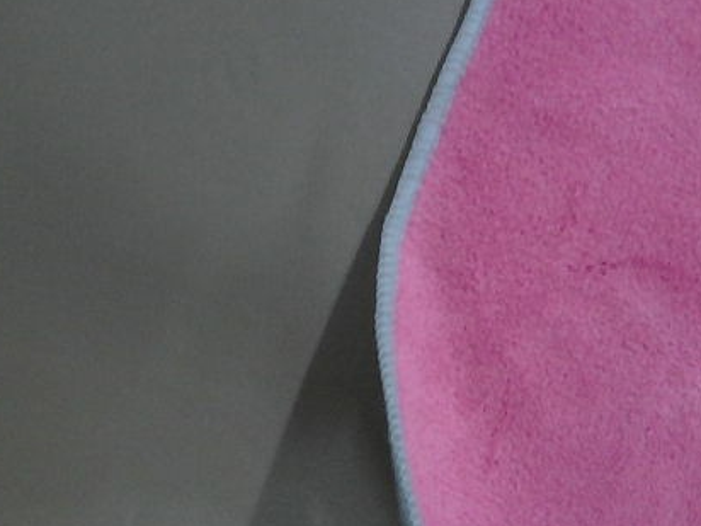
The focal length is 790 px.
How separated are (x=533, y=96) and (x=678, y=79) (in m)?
0.051

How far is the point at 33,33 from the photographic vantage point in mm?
223

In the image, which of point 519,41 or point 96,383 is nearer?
point 96,383

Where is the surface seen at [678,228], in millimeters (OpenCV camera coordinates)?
(101, -11, 241)

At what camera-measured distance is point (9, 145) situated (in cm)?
21.9

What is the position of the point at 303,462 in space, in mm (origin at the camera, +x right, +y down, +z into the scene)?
(-14, 58, 229)

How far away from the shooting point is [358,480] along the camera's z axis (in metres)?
0.231

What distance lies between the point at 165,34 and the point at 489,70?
0.320 feet

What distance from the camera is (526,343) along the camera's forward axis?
0.226 m

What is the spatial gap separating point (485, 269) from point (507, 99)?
5.6cm

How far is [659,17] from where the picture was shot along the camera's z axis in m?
0.259

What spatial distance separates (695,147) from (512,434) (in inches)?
4.30

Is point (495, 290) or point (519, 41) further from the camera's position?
point (519, 41)

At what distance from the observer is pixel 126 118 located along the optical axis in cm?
22.7

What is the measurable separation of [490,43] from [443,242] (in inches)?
2.69

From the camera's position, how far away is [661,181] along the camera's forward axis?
0.242m

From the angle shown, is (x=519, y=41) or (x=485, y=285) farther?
(x=519, y=41)

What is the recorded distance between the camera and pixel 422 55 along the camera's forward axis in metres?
0.247

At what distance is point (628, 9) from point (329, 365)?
5.93 inches

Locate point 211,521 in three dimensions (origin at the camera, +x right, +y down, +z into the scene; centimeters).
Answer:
(-3.9, 7.3, 22.2)

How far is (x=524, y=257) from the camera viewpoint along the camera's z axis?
0.750 feet
